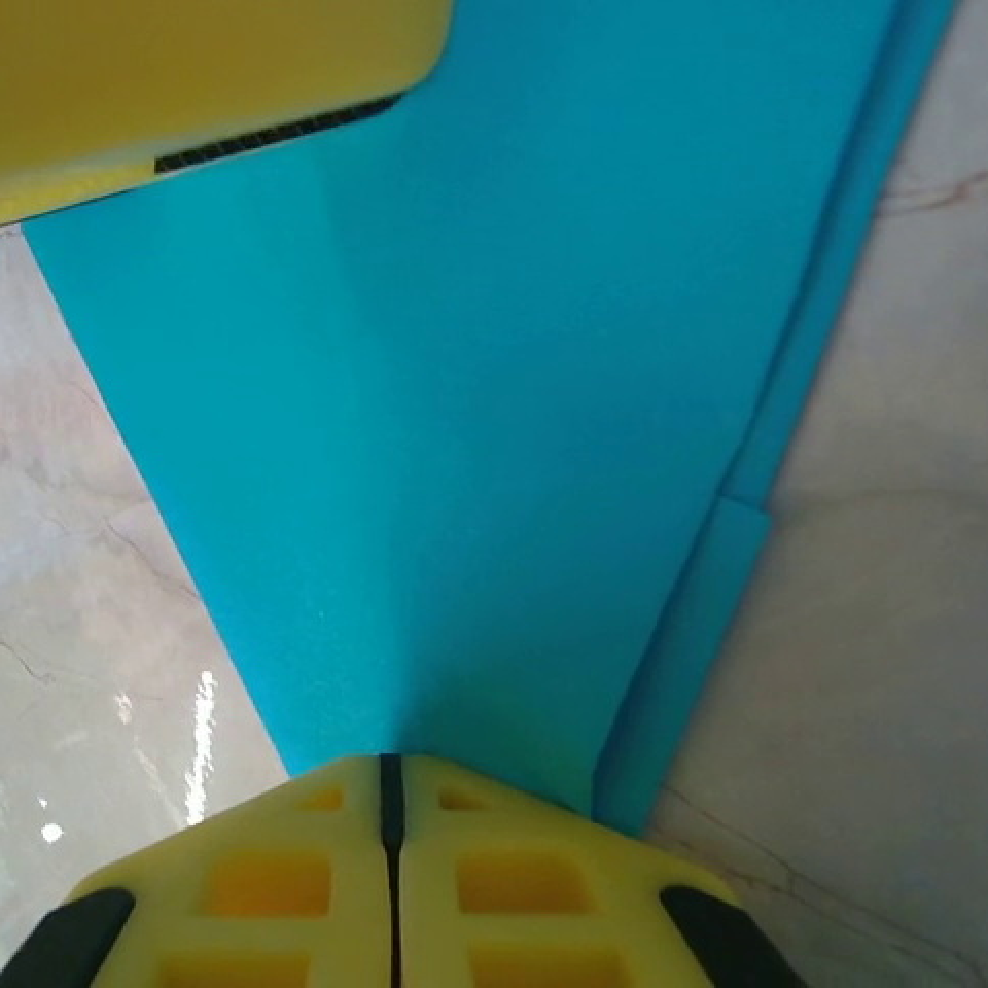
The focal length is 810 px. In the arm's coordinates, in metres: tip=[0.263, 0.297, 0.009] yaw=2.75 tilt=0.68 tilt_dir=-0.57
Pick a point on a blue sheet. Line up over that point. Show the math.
Blue sheet: pixel (455, 365)
Going straight down, the gripper lands at: (407, 792)
Gap right in the image: about 0.007 m
Gap up in the image: about 0.052 m
Image right, in the arm's axes = (cos(yaw), sin(yaw)) = (cos(2.75), sin(2.75)) = (-0.924, 0.382)
Image up, in the arm's axes = (-sin(yaw), cos(yaw)) = (-0.382, -0.924)
Move = gap right * image right + gap up * image up = 0.007 * (-0.924, 0.382) + 0.052 * (-0.382, -0.924) = (-0.026, -0.045) m
Target = tip + move = (0.263, 0.297) + (-0.026, -0.045) = (0.237, 0.252) m
Distance to move = sqrt((-0.026)^2 + (-0.045)^2) = 0.052 m
Lined up before the move (within 0.02 m)? 0.052 >= 0.02, so no
